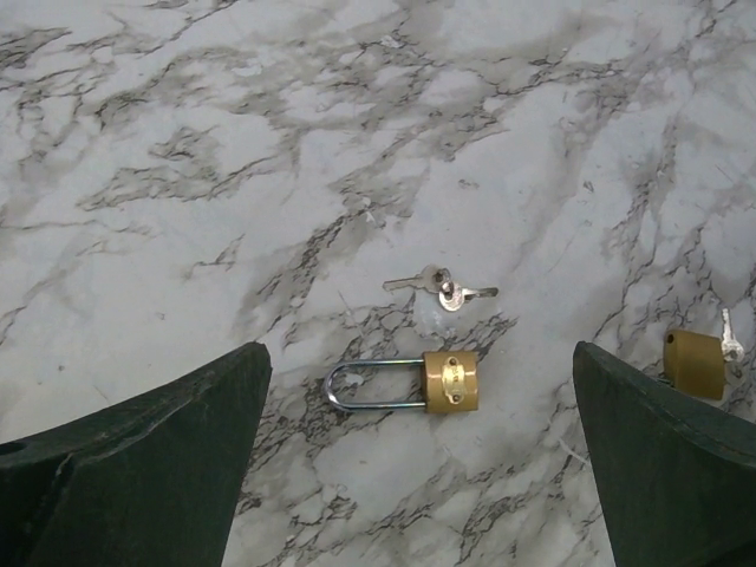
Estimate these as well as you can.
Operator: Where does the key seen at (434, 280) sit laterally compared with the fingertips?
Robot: right: 3 mm
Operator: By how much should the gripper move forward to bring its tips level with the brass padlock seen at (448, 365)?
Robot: 51 mm
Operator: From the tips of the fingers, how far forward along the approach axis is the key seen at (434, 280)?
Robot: 98 mm
